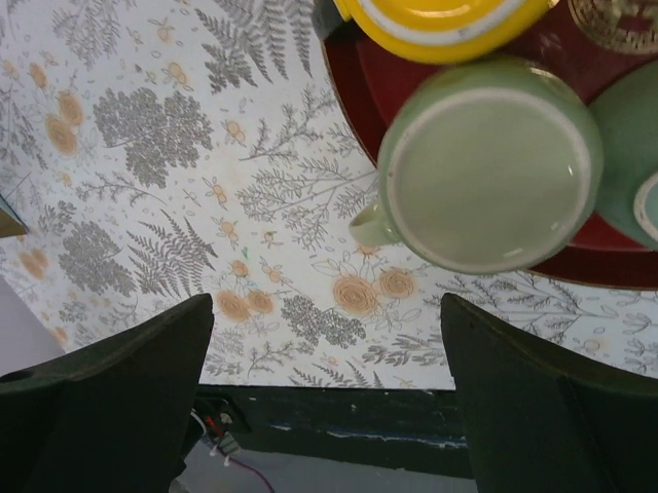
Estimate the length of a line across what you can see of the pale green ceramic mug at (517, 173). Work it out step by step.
Physical size ~ 7.9 cm
Opposite edges: (384, 135), (596, 196)
Size in the image = sqrt((596 - 384)**2 + (196 - 135)**2) = 221 px
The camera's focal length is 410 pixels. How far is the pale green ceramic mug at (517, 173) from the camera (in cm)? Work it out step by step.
Distance = focal length * physical size / size in the image = 410 * 7.9 / 221 = 14.7 cm
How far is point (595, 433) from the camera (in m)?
0.062
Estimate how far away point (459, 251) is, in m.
0.163
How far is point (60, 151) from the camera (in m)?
0.407
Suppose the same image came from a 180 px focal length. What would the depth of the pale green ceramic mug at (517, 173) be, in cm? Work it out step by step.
Distance = focal length * physical size / size in the image = 180 * 7.9 / 221 = 6.4 cm
